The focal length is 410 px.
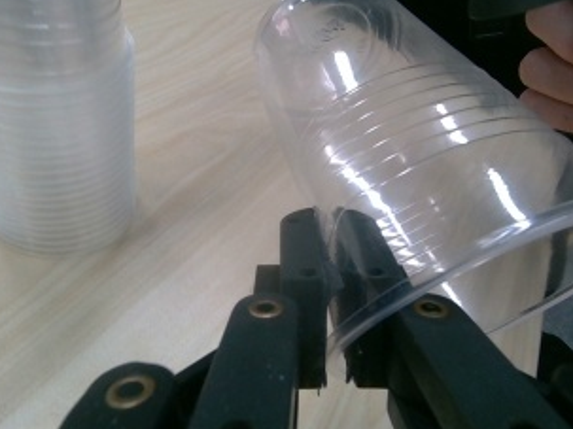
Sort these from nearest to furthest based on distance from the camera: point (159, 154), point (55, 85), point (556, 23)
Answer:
1. point (55, 85)
2. point (556, 23)
3. point (159, 154)

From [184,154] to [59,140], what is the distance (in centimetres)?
11.8

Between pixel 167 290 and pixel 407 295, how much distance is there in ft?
0.496

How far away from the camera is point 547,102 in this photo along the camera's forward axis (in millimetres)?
198

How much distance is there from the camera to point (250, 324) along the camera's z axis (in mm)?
68

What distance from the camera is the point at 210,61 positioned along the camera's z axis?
0.359 m

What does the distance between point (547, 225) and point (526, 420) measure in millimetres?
40

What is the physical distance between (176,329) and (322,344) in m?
0.127

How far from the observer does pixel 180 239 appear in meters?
0.224

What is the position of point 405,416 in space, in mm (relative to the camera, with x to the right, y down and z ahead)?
(21, 36, 72)

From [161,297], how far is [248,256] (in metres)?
0.053

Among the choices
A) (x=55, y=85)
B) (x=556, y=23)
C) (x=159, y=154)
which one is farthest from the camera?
(x=159, y=154)

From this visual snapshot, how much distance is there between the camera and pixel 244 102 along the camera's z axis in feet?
1.078

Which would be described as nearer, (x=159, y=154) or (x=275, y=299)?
(x=275, y=299)

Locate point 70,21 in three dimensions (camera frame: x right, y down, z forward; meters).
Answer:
(-0.070, -0.062, 0.132)

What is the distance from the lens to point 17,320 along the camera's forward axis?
173mm

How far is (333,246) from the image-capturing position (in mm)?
93

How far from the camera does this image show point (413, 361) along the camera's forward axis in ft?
0.213

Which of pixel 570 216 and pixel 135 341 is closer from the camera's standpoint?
pixel 570 216

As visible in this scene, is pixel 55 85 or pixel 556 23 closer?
pixel 55 85

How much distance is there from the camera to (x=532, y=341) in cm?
25.6

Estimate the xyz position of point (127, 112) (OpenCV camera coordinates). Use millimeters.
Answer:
(-67, -43, 174)

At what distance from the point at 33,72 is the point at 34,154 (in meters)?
0.034
